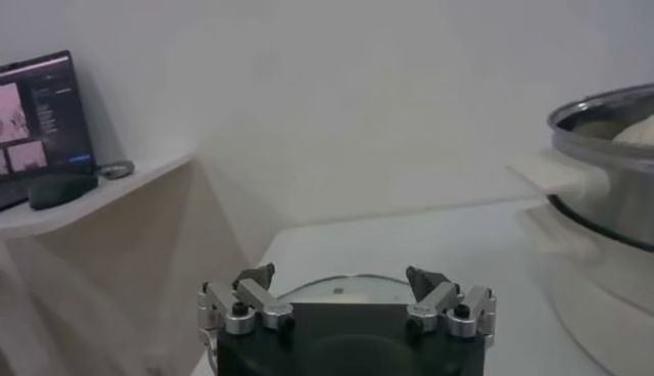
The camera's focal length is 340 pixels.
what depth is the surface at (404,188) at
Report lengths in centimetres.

68.2 centimetres

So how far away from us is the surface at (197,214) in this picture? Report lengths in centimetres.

80.6 centimetres

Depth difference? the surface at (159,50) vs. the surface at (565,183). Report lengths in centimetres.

43.6 centimetres

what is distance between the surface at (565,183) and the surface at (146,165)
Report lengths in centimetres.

71.6 centimetres

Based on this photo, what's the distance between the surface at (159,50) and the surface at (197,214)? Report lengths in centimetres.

36.6 centimetres

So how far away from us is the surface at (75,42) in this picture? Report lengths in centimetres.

72.0 centimetres

